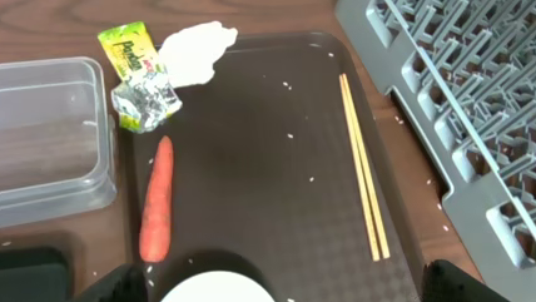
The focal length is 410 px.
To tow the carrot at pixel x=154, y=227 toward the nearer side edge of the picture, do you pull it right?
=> no
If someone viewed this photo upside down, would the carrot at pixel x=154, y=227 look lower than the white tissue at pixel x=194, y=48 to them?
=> no
